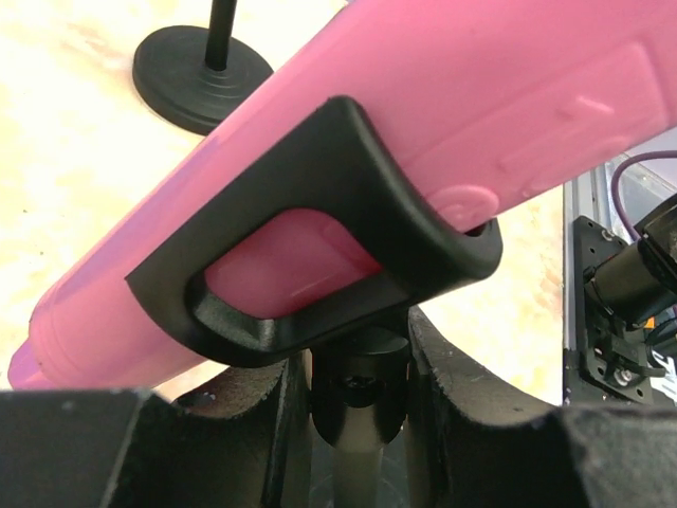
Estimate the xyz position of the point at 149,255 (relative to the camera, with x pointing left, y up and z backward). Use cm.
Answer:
(2.7, 0.0, -6.7)

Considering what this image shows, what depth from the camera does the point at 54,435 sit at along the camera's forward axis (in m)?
0.033

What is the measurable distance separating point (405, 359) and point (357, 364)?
0.038 feet

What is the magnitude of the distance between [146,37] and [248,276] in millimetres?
358

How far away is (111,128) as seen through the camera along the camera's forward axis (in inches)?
12.31

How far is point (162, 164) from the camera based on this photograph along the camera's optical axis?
31.3 centimetres

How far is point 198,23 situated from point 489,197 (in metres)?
0.434

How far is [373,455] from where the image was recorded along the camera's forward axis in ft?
0.382

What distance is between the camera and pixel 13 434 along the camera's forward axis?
0.033 metres

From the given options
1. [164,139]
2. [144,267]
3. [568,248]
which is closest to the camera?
[144,267]

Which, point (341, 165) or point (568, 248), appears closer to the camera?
point (341, 165)

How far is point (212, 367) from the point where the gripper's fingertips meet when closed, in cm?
13.7

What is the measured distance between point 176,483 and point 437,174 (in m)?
0.040

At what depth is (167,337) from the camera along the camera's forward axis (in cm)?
7.7

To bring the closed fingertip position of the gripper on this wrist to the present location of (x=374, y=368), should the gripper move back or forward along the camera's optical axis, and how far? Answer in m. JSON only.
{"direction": "back", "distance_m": 0.054}

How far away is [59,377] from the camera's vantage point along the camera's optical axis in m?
0.094

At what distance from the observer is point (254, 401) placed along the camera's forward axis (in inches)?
2.91

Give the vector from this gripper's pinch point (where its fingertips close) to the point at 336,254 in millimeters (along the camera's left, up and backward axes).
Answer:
(7, 19, 89)

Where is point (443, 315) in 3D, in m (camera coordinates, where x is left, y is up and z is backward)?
(-0.079, -0.046, -0.339)

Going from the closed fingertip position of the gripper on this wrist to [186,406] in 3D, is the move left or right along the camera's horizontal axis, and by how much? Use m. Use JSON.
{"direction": "left", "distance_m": 0.030}

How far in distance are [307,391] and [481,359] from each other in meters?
0.267

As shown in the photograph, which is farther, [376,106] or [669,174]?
[669,174]

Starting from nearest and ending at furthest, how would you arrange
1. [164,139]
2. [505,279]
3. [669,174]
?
[164,139]
[505,279]
[669,174]

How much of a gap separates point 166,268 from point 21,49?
1.141ft

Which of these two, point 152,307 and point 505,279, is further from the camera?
point 505,279

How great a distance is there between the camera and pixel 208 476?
44 millimetres

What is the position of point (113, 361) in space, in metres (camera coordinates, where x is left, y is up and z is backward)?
(0.041, -0.020, -0.085)
